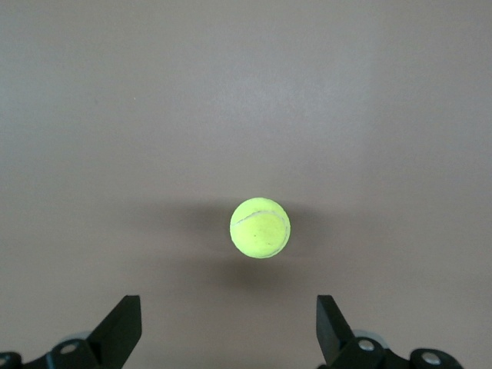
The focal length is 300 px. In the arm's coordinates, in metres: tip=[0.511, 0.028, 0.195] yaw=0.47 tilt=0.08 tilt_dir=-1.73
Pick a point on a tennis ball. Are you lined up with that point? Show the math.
Tennis ball: at (259, 227)
Where the gripper would land: (245, 226)
Gap right in the picture ≈ 0.014 m
Gap up in the picture ≈ -0.001 m
Picture right, in the arm's axes = (cos(yaw), sin(yaw)) = (cos(0.47), sin(0.47)) = (0.892, 0.453)
Picture up, in the arm's axes = (-sin(yaw), cos(yaw)) = (-0.453, 0.892)
Move = gap right × picture right + gap up × picture up = 0.014 × (0.892, 0.453) + (-0.001) × (-0.453, 0.892) = (0.013, 0.005) m
Target = tip + move = (0.511, 0.028) + (0.013, 0.005) = (0.524, 0.033) m
Length of the move = √(0.013² + 0.005²) = 0.014 m
Lined up (within 0.02 m)? 0.014 < 0.02, so yes
